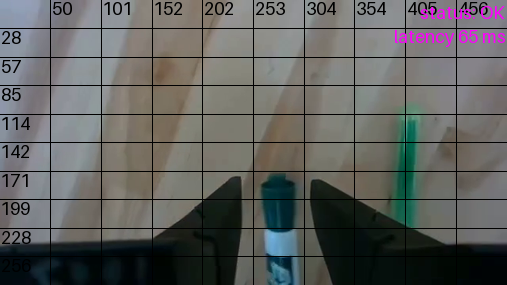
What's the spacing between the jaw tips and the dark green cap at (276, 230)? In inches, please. 1
